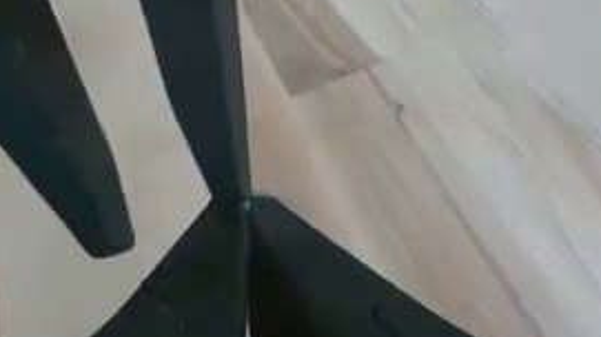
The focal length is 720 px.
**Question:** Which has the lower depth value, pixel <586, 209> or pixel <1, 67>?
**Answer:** Pixel <1, 67>.

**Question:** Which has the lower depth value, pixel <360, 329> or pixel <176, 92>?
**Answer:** Pixel <360, 329>.

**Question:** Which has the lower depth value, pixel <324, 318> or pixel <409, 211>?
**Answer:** Pixel <324, 318>.

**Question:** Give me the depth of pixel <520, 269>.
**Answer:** 238 mm.

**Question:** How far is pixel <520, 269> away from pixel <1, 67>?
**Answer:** 184 mm.

